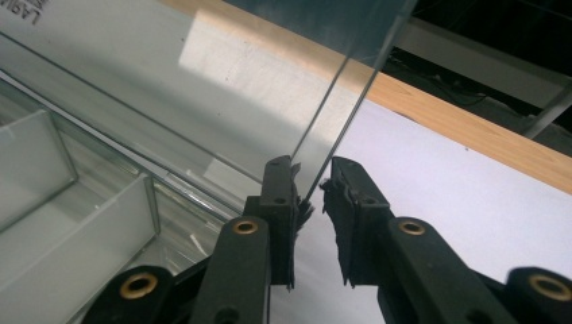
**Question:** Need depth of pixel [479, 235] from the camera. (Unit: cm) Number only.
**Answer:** 16.9

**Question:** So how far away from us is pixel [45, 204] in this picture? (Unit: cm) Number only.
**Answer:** 12.6

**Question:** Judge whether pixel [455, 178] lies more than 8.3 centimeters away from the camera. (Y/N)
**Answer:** Y

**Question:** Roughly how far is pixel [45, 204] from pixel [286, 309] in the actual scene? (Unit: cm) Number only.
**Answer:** 11.3

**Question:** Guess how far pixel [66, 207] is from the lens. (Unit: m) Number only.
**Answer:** 0.128

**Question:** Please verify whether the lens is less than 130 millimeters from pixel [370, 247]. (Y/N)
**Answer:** Y

